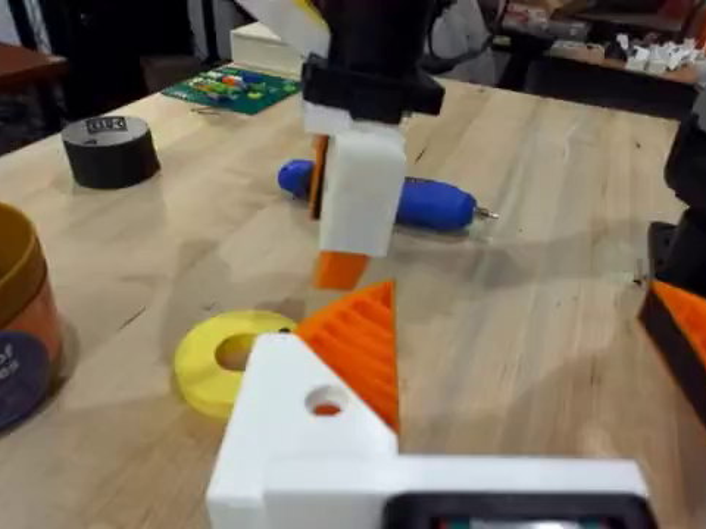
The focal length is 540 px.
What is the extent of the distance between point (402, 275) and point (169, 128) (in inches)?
16.74

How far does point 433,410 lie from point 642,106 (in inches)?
61.94

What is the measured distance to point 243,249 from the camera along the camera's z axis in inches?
19.85

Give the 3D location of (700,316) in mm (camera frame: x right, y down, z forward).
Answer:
(117, 18, 171)

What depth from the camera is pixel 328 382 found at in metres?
0.138

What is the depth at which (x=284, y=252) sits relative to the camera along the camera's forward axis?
1.645 ft

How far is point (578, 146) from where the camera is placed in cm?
73.1

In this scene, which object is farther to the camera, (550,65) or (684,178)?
(550,65)

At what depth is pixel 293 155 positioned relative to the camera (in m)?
0.673

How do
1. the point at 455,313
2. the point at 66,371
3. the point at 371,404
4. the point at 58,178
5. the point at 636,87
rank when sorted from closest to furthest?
the point at 371,404, the point at 66,371, the point at 455,313, the point at 58,178, the point at 636,87

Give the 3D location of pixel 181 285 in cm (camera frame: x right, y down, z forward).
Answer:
(-14.1, 1.8, 45.8)

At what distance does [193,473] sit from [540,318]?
283mm

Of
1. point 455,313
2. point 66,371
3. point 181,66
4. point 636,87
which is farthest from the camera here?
point 181,66

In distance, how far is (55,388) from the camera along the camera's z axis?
367 millimetres

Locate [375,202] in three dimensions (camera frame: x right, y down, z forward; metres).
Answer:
(0.012, -0.033, 0.282)

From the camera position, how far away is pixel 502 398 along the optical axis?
14.27 inches

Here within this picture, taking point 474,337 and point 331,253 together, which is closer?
point 331,253

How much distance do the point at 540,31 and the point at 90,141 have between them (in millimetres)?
1490

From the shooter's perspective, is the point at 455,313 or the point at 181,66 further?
the point at 181,66

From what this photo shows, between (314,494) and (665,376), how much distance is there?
37.0 centimetres

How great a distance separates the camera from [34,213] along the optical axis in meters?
0.546

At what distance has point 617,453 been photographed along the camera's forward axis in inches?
12.93

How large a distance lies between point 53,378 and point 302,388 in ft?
0.991
